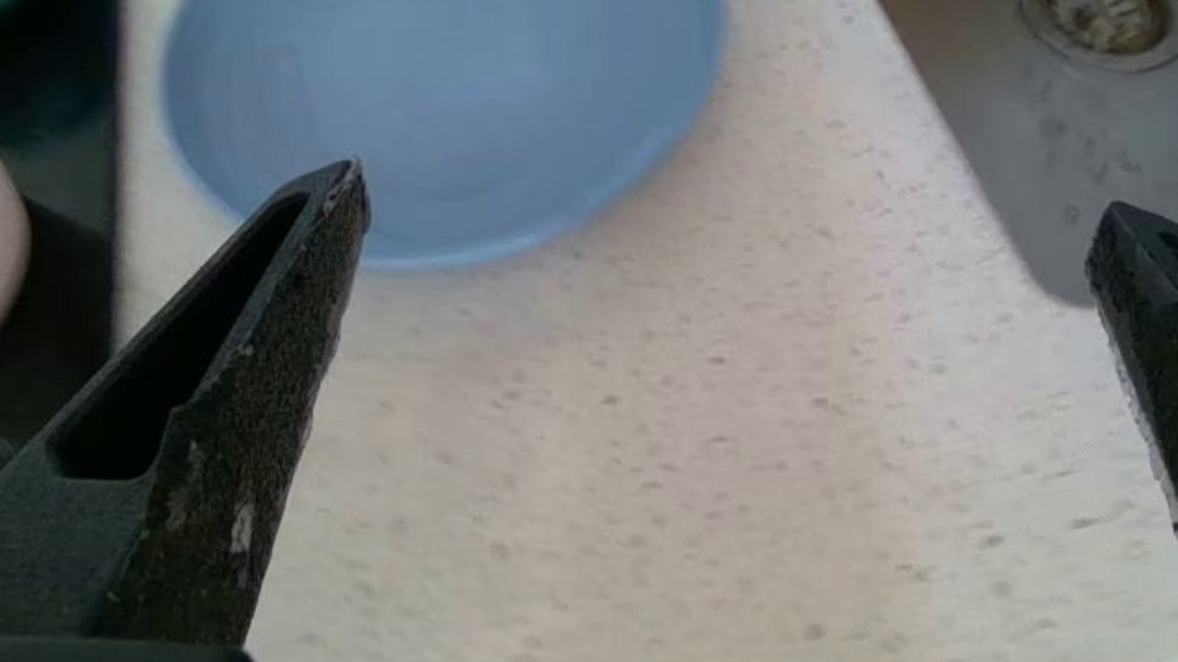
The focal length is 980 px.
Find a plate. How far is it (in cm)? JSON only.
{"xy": [443, 38], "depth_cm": 37.0}
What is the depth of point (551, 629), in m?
0.260
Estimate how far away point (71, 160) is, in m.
0.347
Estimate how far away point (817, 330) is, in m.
0.302
